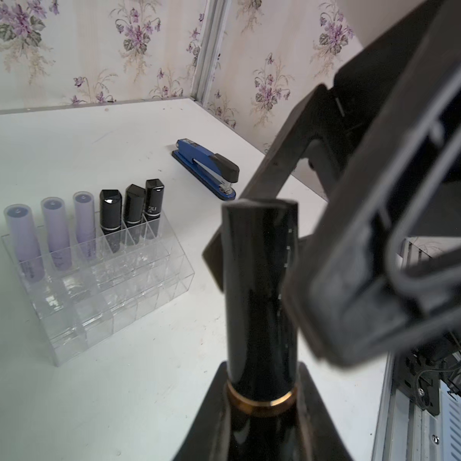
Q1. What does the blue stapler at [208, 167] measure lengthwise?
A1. approx. 14.0 cm

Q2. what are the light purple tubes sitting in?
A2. the clear plastic organizer

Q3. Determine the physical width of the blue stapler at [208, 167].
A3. approx. 6.4 cm

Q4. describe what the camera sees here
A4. A black gripper holds a glossy black tube with a gold band above a white table, with a clear organizer of purple and black tubes, a stapler and floral-patterned walls behind it.

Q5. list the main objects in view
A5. clear organizer, purple tubes, black tubes, blue stapler, robot gripper

